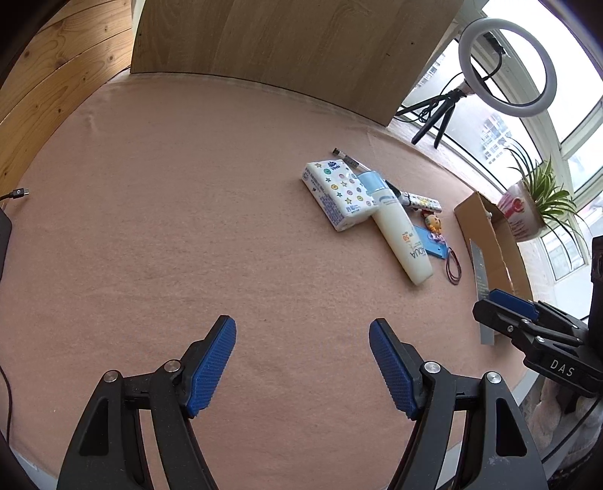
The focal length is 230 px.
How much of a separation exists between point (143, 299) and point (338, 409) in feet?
0.557

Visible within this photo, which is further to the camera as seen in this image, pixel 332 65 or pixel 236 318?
pixel 332 65

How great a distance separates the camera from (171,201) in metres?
0.176

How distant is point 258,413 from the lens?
133mm

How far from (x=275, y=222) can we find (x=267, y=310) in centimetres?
8.0

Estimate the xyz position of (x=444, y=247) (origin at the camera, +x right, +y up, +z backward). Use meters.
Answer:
(0.208, 0.013, -0.295)

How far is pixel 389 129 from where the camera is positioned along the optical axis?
0.431m

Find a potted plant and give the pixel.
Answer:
(535,196)

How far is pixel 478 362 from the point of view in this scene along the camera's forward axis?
235mm

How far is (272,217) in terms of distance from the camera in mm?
208

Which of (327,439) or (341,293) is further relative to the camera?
(341,293)

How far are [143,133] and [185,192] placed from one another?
0.116 metres

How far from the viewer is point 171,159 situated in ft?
0.634

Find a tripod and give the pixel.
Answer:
(507, 65)

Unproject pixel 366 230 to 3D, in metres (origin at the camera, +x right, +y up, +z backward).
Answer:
(0.070, 0.029, -0.247)

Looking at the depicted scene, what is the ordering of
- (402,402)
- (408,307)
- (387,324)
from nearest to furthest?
(402,402), (387,324), (408,307)

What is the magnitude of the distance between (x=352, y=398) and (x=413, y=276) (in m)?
0.140

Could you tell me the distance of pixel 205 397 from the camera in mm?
68

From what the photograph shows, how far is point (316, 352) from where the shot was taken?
169 mm
